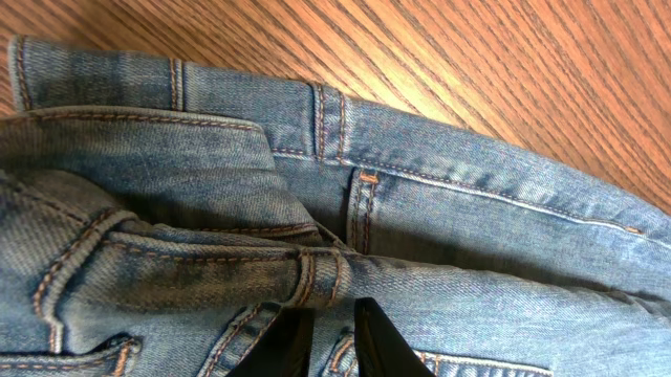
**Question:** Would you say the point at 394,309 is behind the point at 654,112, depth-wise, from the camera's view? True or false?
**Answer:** false

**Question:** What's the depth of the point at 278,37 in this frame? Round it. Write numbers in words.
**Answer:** twelve centimetres

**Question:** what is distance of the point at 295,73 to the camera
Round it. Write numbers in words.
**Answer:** thirteen centimetres

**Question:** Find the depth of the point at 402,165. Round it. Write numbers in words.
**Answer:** thirteen centimetres

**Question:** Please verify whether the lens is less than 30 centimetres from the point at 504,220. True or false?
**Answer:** true

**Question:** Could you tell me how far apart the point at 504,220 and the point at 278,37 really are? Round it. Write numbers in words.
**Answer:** twelve centimetres

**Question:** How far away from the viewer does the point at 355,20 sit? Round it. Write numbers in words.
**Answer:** thirteen centimetres

